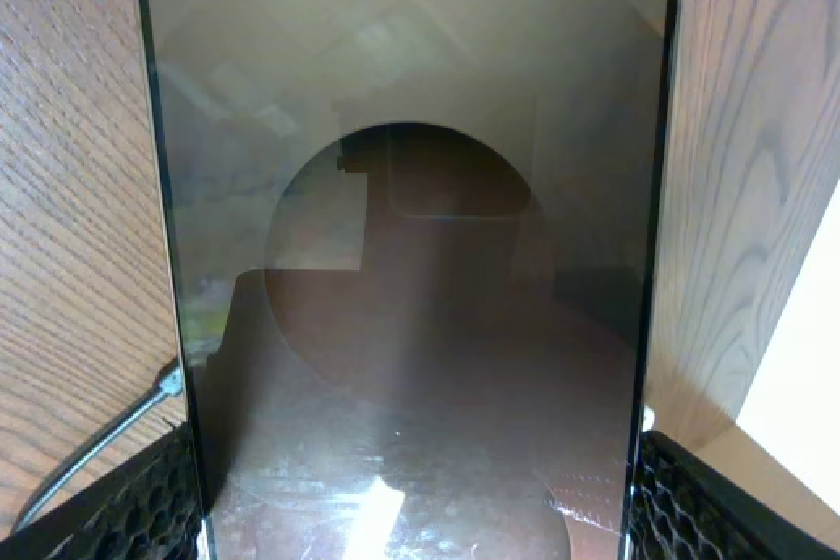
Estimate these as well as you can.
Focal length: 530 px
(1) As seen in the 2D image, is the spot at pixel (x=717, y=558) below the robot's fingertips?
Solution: yes
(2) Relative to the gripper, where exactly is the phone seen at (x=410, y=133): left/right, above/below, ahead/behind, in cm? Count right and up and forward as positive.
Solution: (+0.2, +5.7, +1.4)
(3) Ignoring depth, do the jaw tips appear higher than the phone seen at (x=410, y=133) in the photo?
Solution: no
